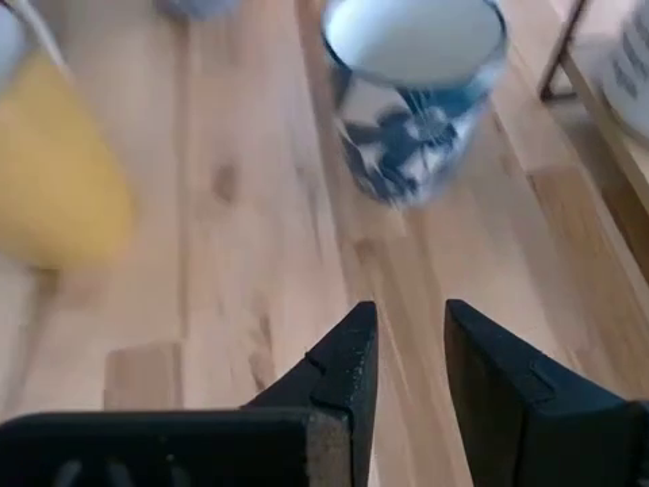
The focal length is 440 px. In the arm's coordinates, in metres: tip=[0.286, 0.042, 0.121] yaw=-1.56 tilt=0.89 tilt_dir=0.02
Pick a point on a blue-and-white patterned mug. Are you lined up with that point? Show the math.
Blue-and-white patterned mug: pixel (415, 49)
Going straight down, the gripper lands at: (396, 411)
Offset right in the picture ≈ 0.012 m
Offset up in the picture ≈ 0.176 m
Picture right, in the arm's axes = (cos(yaw), sin(yaw)) = (cos(-1.56), sin(-1.56)) = (0.011, -1.000)
Picture up, in the arm's axes = (-sin(yaw), cos(yaw)) = (1.000, 0.011)
Move = offset right · picture right + offset up · picture up = 0.012 · (0.011, -1.000) + 0.176 · (1.000, 0.011) = (0.176, -0.010) m
Target = tip + move = (0.286, 0.042) + (0.176, -0.010) = (0.462, 0.032) m
Length of the move = √(0.176² + (-0.010)²) = 0.176 m
Lined up (within 0.02 m)? 0.176 ≥ 0.02, so no
